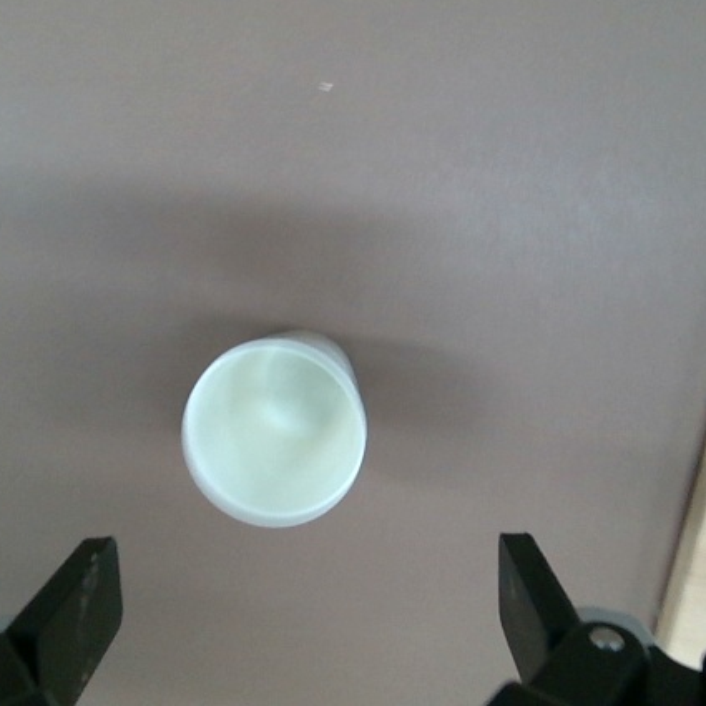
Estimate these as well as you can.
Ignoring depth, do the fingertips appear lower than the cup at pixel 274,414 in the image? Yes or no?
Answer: yes
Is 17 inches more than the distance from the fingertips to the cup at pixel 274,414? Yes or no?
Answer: yes
